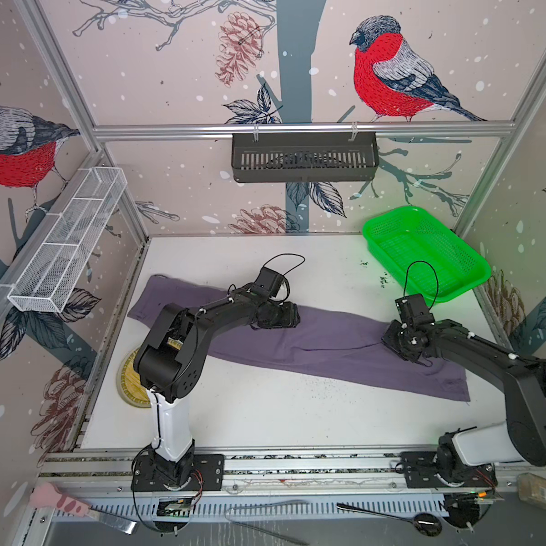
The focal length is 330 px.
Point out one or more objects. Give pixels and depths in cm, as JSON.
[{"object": "black hanging wire basket", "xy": [305, 156], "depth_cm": 108.9}]
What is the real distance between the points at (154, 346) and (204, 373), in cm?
41.7
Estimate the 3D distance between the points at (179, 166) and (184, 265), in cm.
34.0
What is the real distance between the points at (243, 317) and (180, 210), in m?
0.692
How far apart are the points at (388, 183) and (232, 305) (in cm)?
75.8
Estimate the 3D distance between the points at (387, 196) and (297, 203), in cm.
32.3
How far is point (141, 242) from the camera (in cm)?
129.9
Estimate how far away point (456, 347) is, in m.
0.603
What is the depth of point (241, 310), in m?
0.668
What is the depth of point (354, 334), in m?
0.965
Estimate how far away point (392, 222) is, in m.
1.199
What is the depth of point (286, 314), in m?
0.881
